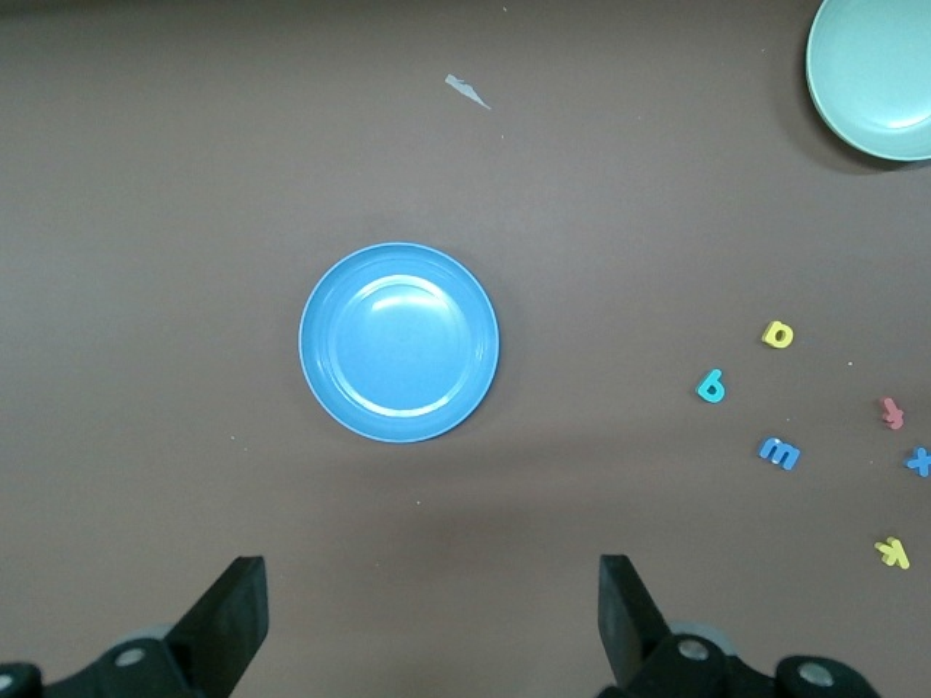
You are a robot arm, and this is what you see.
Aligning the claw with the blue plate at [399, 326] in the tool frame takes 6.2cm left and 5.5cm up.
